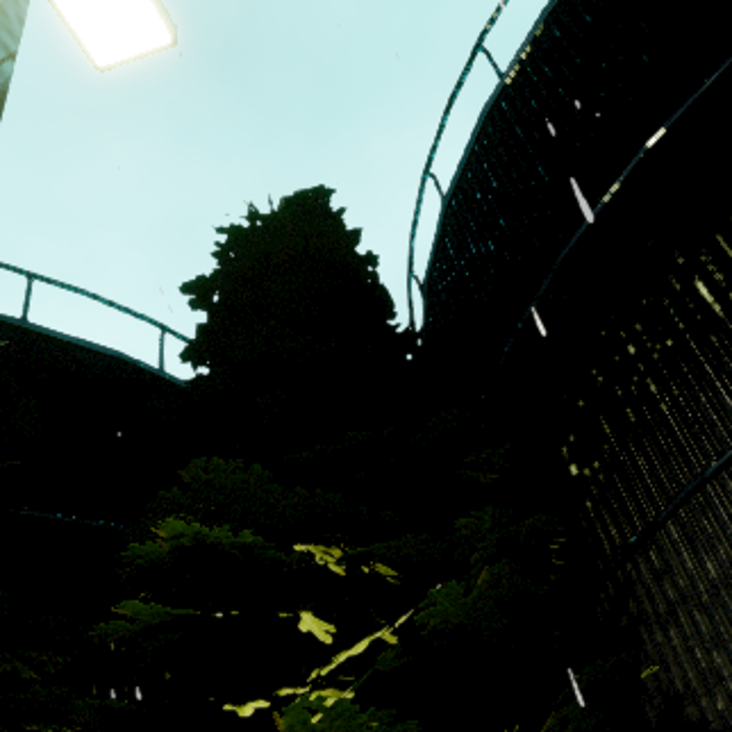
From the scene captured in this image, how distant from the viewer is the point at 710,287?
231 inches

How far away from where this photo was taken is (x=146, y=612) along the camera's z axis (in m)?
5.12

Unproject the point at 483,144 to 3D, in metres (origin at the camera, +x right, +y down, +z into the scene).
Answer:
(1.64, -3.00, 9.82)

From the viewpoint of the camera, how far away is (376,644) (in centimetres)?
586

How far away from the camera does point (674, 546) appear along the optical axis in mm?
5819

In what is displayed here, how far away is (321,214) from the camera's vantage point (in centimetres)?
983

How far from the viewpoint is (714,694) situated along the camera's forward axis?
5267mm

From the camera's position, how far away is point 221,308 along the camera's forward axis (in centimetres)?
827

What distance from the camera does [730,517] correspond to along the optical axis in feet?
17.4

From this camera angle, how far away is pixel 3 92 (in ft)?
12.3
